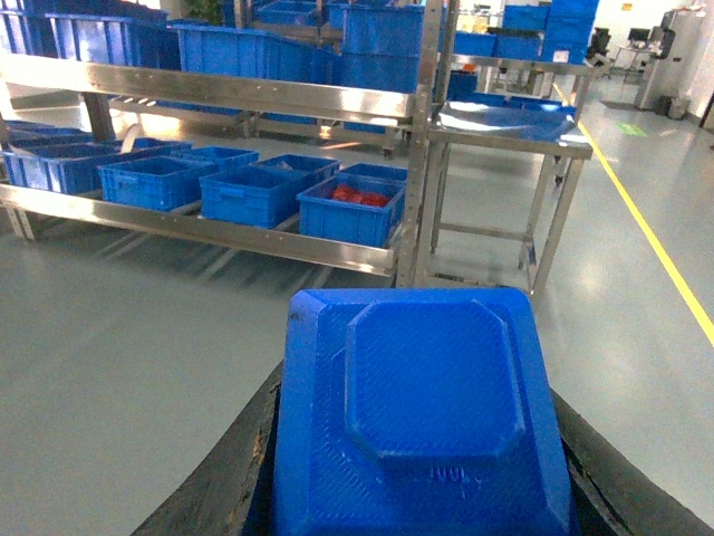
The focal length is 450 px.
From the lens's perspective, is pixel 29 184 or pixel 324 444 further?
pixel 29 184

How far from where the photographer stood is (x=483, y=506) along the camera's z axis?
63 mm

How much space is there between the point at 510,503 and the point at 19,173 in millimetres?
2542

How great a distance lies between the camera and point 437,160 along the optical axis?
1629 mm

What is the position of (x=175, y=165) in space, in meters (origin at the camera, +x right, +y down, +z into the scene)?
(-0.953, -0.564, 2.230)

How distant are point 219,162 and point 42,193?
76.7cm

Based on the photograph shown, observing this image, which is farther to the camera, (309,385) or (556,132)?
(556,132)

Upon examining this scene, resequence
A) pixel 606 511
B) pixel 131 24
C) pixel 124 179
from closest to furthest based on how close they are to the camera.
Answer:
pixel 606 511, pixel 131 24, pixel 124 179

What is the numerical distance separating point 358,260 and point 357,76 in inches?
30.69

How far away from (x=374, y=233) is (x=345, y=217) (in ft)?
0.41

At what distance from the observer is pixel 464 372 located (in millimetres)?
69

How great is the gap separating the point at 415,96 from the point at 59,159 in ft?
5.27

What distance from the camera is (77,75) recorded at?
1.66 m

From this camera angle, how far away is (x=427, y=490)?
6.4cm

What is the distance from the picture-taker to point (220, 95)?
1536 millimetres

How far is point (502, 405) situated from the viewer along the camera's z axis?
0.07 meters

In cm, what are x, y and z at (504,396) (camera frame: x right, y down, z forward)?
(2.1, 1.8, 6.8)

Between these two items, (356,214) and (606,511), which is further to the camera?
(356,214)

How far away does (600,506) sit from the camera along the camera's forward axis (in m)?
0.06

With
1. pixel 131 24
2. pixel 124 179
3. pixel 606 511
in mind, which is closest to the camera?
pixel 606 511

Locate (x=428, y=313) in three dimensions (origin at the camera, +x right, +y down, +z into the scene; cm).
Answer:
(1.0, 0.6, 7.4)

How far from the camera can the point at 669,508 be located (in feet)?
0.21

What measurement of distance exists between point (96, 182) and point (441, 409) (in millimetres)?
2374
